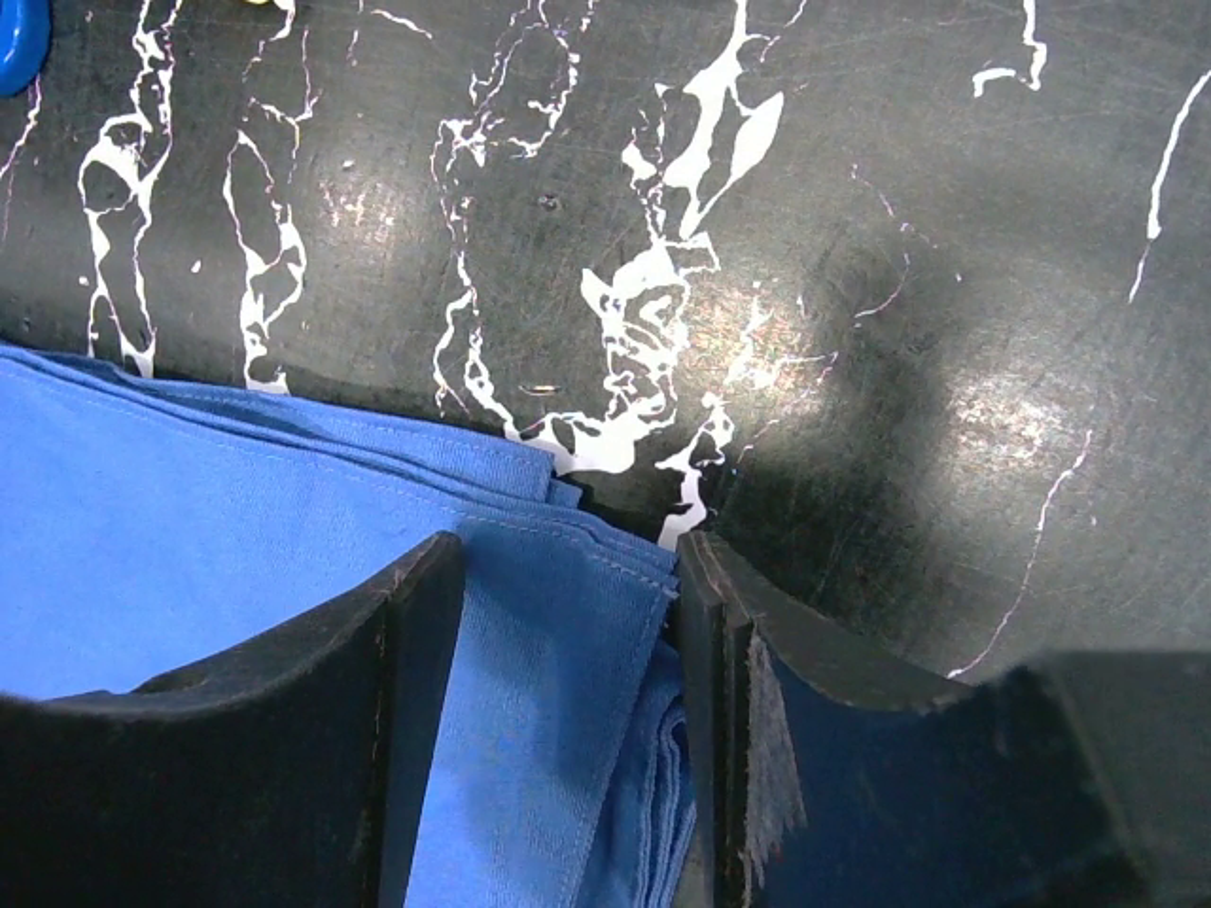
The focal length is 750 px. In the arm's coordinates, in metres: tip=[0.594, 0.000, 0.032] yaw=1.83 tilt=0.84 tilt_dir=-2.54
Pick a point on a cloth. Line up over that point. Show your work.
Cloth: at (178, 515)
Spot straight below the gripper: (566, 544)
Gap right in the image ≈ -0.091 m
Gap up in the image ≈ 0.001 m
Image right, in the arm's axes = (cos(yaw), sin(yaw)) = (cos(1.83), sin(1.83)) = (-0.256, 0.967)
Image up, in the arm's axes = (-sin(yaw), cos(yaw)) = (-0.967, -0.256)
Move = gap right × image right + gap up × image up = -0.091 × (-0.256, 0.967) + 0.001 × (-0.967, -0.256) = (0.022, -0.088) m
New position = tip + move = (0.594, 0.000) + (0.022, -0.088) = (0.616, -0.088) m
Length of the move = √(0.022² + (-0.088)²) = 0.091 m
Lined up already (within 0.02 m)? 0.091 ≥ 0.02, so no
